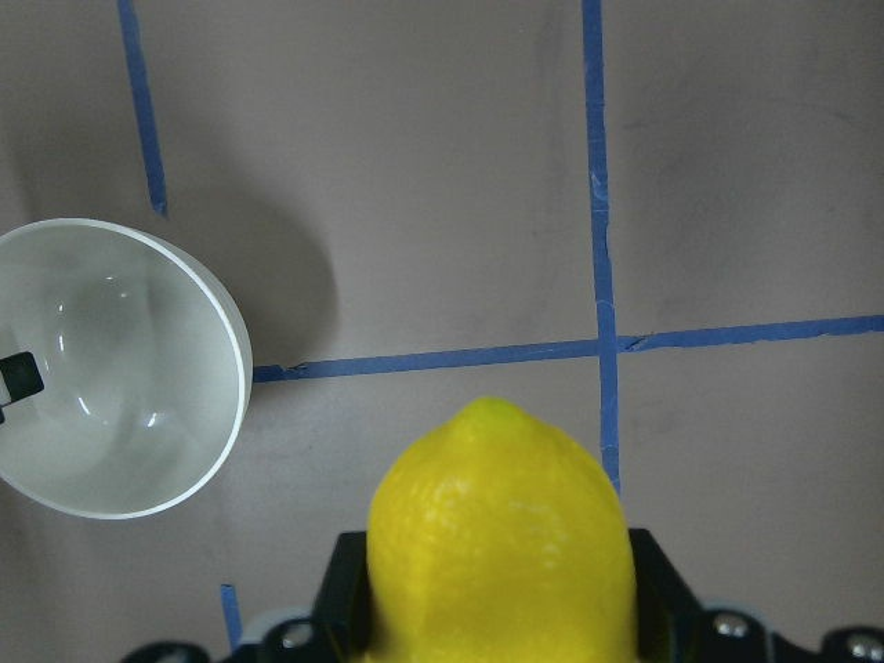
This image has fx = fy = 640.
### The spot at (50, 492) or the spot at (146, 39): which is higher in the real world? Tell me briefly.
The spot at (50, 492) is higher.

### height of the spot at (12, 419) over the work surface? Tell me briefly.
It's 43 millimeters up.

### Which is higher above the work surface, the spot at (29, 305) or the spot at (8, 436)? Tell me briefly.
The spot at (8, 436) is higher.

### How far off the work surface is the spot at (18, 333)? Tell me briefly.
Its height is 30 millimeters.

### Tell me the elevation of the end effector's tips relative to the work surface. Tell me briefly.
I'd estimate 216 millimeters.

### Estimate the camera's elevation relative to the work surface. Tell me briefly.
The camera is at 360 millimeters.

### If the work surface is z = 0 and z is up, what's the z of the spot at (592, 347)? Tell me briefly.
Its height is 0 millimeters.

